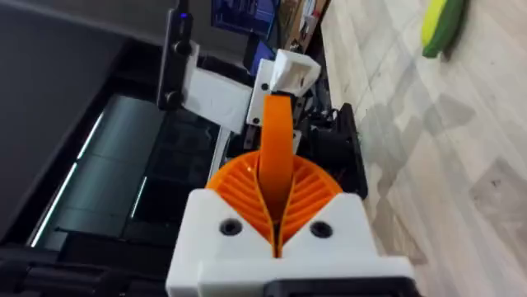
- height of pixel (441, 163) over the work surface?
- Around 0.0 cm.
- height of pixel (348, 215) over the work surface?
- Around 16.8 cm.
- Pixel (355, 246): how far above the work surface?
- Around 17.0 cm.
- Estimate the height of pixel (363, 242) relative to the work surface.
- Around 16.7 cm.
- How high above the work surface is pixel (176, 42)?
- Around 29.6 cm.
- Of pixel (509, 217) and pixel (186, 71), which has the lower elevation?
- Pixel (509, 217).
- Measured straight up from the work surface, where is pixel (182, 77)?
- Around 28.3 cm.
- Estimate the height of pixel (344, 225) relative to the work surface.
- Around 17.1 cm.
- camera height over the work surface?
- Around 21.6 cm.
